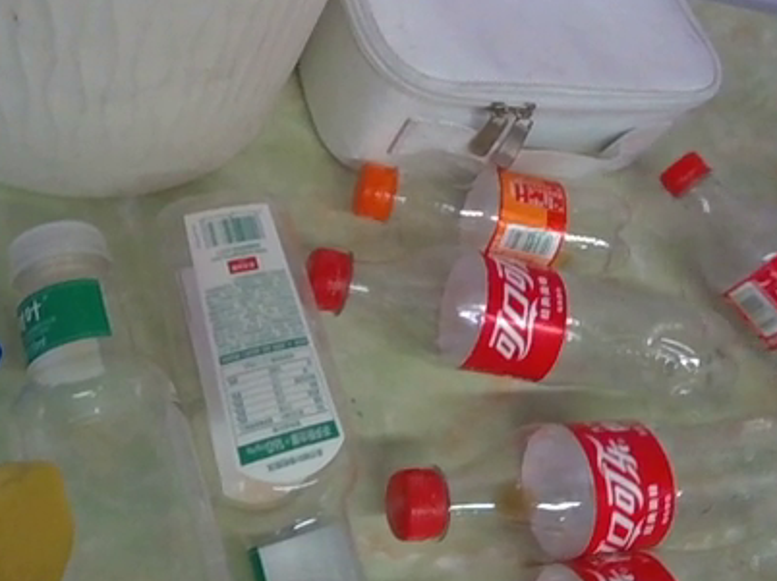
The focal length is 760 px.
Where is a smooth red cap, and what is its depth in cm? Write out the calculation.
Position in the image: (420, 504)
Edges: (418, 468), (418, 539)
Size in the image = 539 − 468 = 71 px
Real size ≈ 2.9 cm
Distance from the camera = focal length × real size / size in the image = 760 × 2.9 / 71 = 31.0 cm
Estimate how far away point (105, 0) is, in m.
0.253
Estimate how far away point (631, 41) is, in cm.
47.5
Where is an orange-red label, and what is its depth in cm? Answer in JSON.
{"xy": [532, 224], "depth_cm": 41.2}
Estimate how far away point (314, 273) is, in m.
0.359
